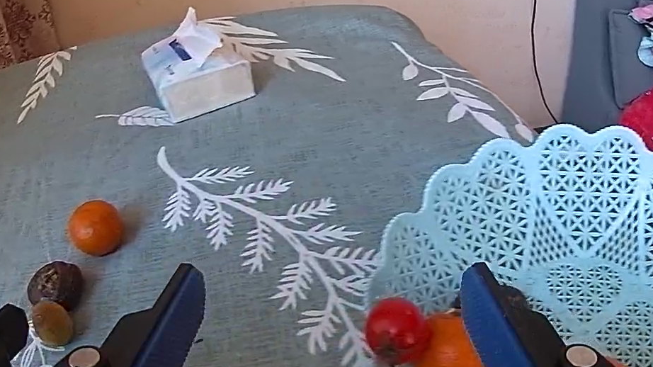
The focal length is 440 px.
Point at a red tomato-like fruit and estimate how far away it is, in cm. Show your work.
Position in the image: (396, 329)
Endpoints: (370, 349), (422, 312)
Apparent size = √((422 − 370)² + (349 − 312)²) = 64 px
Physical size ≈ 2.4 cm
Depth = focal length × physical size / apparent size = 440 × 2.4 / 64 = 16.5 cm
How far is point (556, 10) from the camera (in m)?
1.339
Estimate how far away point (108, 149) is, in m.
0.377
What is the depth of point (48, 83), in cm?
50.6
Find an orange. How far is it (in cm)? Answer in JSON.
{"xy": [449, 354], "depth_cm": 15.6}
